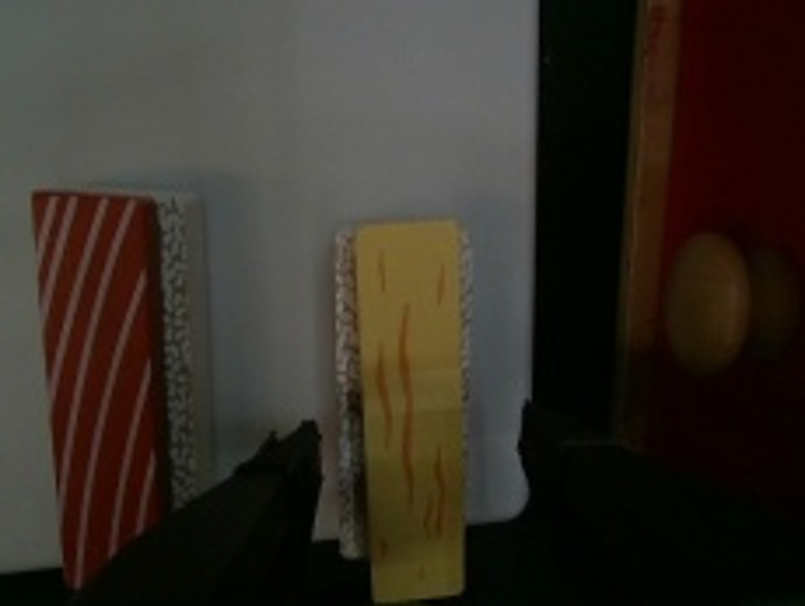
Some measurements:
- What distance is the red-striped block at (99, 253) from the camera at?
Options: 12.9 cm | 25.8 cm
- 12.9 cm
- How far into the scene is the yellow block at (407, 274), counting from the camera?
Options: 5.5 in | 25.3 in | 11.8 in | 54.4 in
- 5.5 in
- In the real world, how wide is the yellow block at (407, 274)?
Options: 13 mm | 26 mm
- 26 mm
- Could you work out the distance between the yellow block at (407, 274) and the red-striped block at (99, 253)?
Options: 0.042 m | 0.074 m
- 0.074 m
